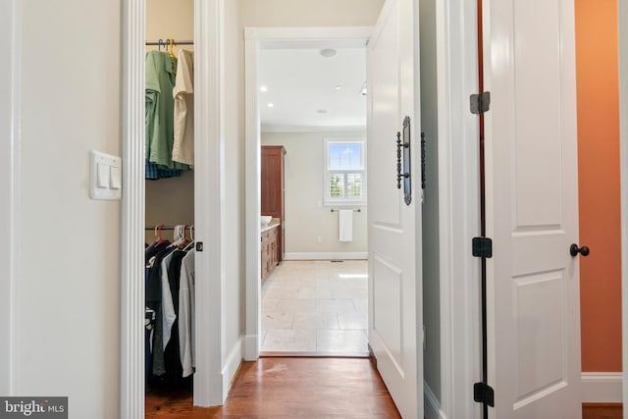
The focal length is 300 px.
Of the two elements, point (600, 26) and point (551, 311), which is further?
point (600, 26)

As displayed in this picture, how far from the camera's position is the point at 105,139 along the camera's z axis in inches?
29.1

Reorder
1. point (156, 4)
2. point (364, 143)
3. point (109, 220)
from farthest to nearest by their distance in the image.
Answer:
point (364, 143)
point (156, 4)
point (109, 220)

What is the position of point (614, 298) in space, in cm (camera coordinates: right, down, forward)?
(168, 50, 169)

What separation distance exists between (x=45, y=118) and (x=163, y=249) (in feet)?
4.45

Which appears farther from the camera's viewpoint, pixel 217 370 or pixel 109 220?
pixel 217 370

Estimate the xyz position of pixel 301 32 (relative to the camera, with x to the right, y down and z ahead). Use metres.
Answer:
(-0.09, -1.28, 2.20)

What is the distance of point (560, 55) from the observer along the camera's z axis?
4.63ft

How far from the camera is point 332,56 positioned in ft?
11.6

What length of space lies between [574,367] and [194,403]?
1.90 meters

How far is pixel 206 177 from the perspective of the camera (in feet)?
5.35

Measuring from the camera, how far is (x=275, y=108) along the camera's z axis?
534 cm

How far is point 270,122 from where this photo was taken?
6.15 m

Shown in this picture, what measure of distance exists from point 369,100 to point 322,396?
1913 mm

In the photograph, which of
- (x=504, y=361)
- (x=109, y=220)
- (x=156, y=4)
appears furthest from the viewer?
(x=156, y=4)

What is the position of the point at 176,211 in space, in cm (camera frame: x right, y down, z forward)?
(-93, 1, 204)

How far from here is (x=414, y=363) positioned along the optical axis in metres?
1.34

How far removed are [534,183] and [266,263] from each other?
11.8 feet

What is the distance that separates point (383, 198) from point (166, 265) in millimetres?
1301

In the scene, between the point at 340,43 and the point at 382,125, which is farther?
the point at 340,43

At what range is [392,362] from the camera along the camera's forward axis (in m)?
1.65

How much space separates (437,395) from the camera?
1.46 metres

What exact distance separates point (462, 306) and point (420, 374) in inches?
13.7
